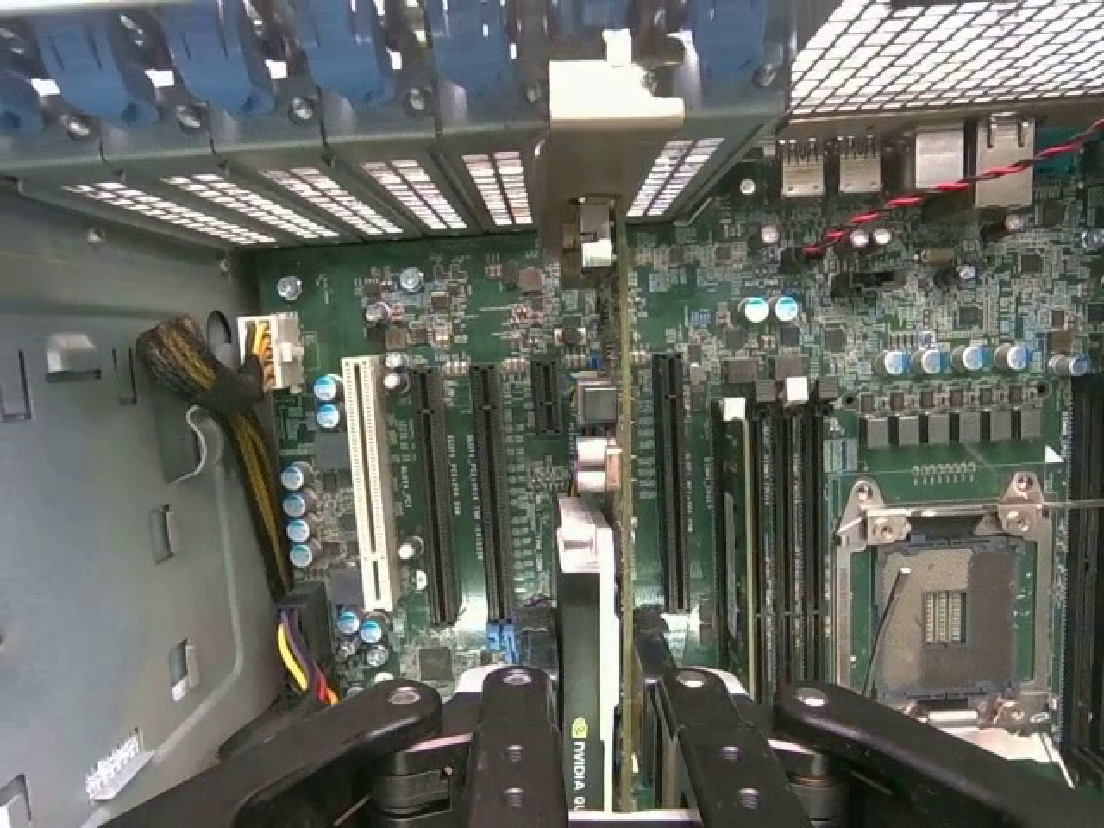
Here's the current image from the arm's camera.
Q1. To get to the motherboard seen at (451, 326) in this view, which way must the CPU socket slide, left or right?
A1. Left

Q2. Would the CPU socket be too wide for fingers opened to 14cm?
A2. No

